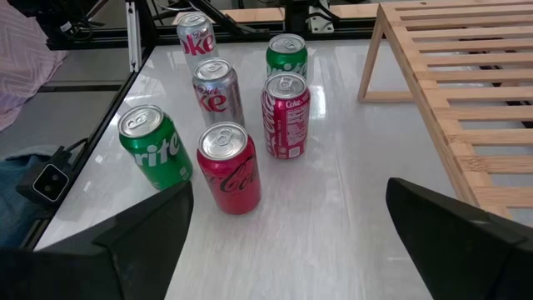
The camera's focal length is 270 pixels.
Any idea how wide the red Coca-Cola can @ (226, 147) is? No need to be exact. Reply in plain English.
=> The real-world width of the red Coca-Cola can @ (226, 147) is close to 6 cm.
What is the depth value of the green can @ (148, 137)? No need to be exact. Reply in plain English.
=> Measured from the camera, the green can @ (148, 137) is 31 cm away.
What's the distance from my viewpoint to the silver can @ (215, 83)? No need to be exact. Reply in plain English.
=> The silver can @ (215, 83) is at a depth of 37 cm.
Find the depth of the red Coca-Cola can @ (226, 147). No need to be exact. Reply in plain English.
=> The red Coca-Cola can @ (226, 147) has a depth from the camera of 29 cm.
